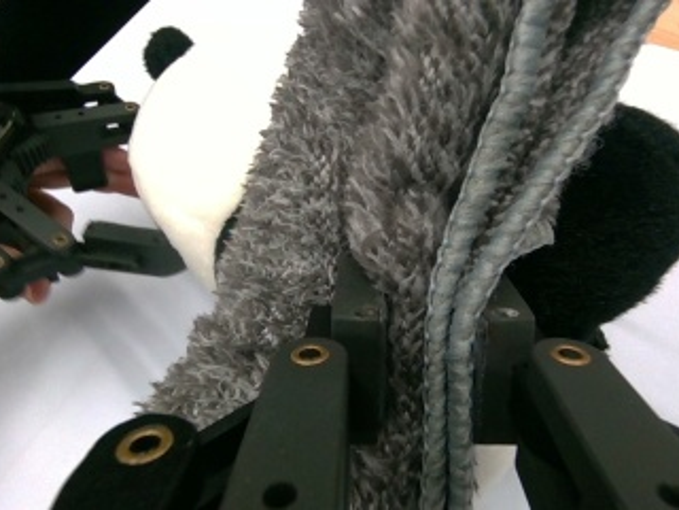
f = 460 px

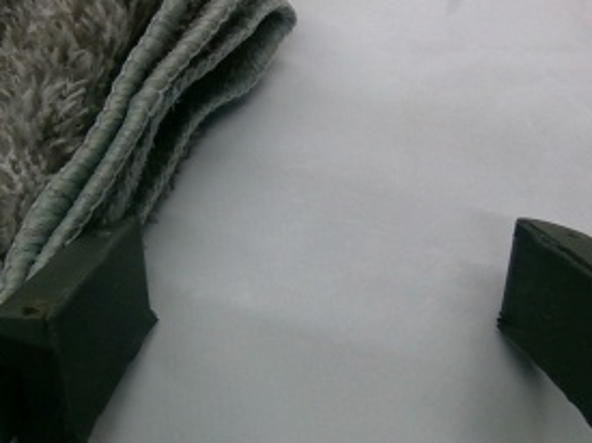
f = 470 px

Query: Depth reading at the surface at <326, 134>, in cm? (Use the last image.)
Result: Roughly 12.7 cm.
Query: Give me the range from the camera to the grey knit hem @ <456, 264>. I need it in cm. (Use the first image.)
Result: Somewhere near 7.8 cm.
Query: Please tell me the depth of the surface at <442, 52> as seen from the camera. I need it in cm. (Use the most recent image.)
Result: Approximately 14.1 cm.
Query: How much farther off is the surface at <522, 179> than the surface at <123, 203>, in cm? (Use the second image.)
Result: Around 2.9 cm deeper.
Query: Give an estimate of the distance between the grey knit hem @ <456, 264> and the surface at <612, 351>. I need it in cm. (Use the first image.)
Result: Best guess: 17.5 cm.
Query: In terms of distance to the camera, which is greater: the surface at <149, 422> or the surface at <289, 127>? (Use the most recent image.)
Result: It would be the surface at <289, 127>.
